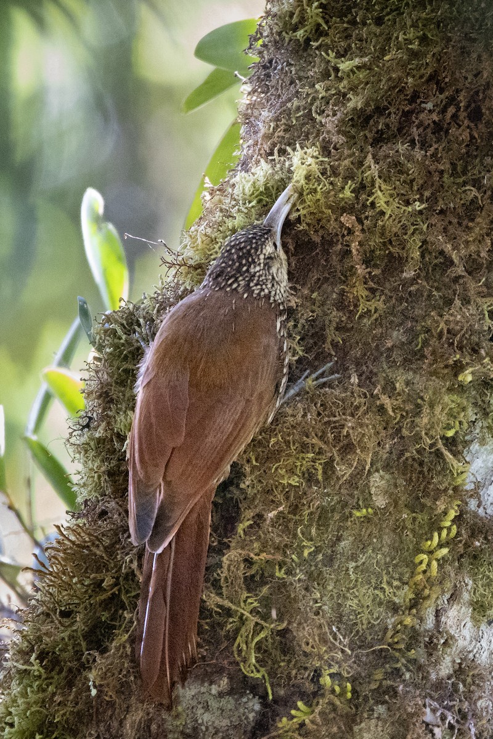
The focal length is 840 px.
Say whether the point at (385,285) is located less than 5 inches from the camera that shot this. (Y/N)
N.
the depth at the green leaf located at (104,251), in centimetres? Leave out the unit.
33.0
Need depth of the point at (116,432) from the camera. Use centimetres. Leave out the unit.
25.6
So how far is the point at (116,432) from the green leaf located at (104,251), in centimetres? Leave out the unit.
9.9
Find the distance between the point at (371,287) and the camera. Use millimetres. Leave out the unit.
238
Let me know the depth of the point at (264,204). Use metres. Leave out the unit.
0.256
